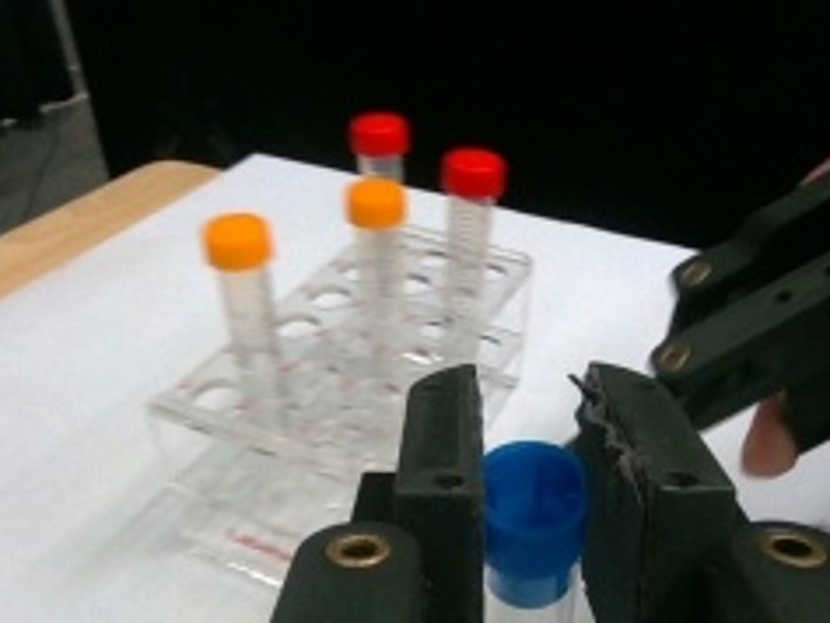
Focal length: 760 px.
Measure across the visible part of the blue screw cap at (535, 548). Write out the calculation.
Actual span ≈ 2.1 cm
Endpoints: (535, 442), (535, 607)
Span in the image = 607 − 442 = 165 px
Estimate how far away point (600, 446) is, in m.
0.090
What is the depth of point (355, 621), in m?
0.061
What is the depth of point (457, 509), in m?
0.075
